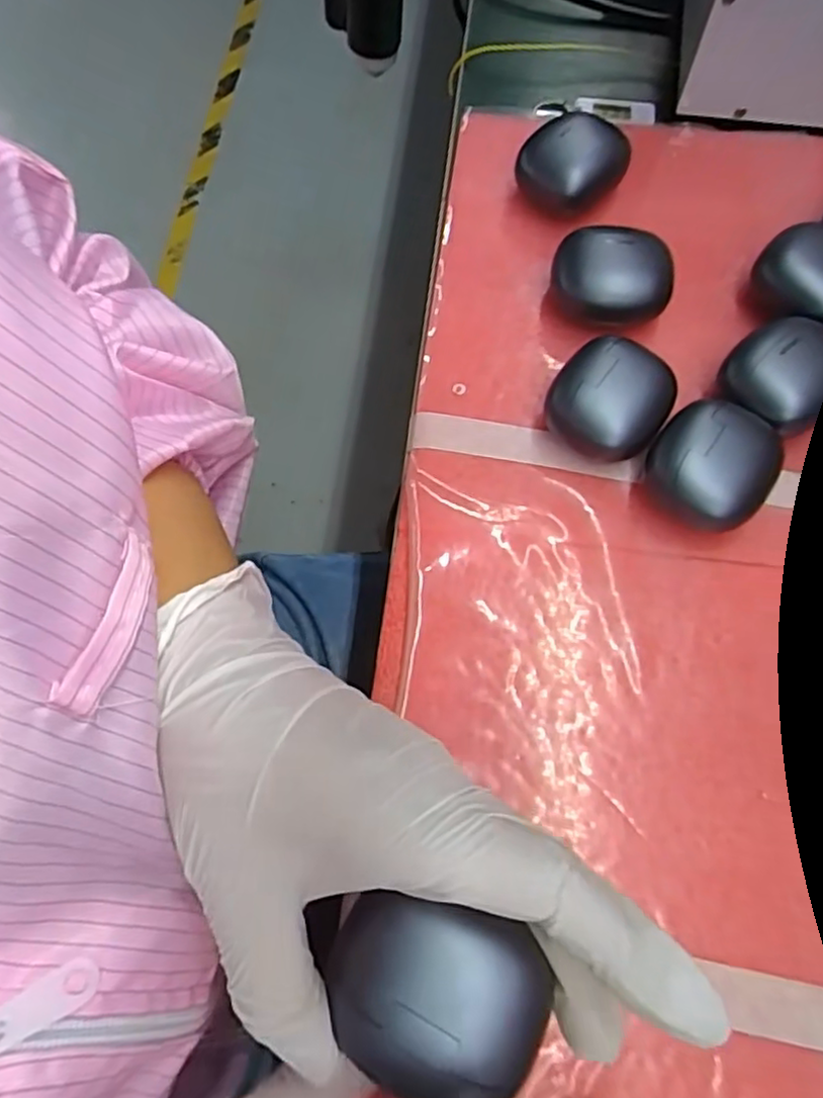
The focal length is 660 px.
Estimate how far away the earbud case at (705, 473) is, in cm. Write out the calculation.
Endpoints: (751, 412), (681, 521)
Actual size ≈ 5.6 cm
Size in pixels = √((751 − 681)² + (521 − 412)²) = 130 px
Distance = focal length × actual size / size in pixels = 660 × 5.6 / 130 = 28.4 cm
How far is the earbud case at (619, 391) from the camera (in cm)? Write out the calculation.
Endpoints: (646, 348), (574, 450)
Actual size ≈ 5.7 cm
Size in pixels = √((646 − 574)² + (450 − 348)²) = 125 px
Distance = focal length × actual size / size in pixels = 660 × 5.7 / 125 = 30.1 cm
